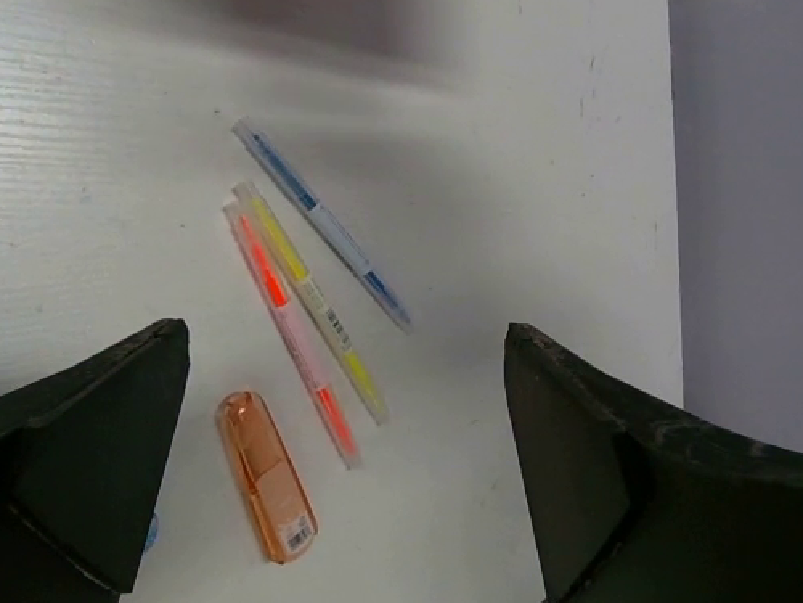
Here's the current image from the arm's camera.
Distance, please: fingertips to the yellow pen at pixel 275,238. 15.3cm away.
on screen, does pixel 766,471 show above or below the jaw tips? Pixel 766,471 appears below the jaw tips in the 2D image.
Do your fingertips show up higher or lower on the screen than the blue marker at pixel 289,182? In the photo, the fingertips appear lower than the blue marker at pixel 289,182.
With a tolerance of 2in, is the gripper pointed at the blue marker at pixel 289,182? nope
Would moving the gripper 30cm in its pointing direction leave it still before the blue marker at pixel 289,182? nope
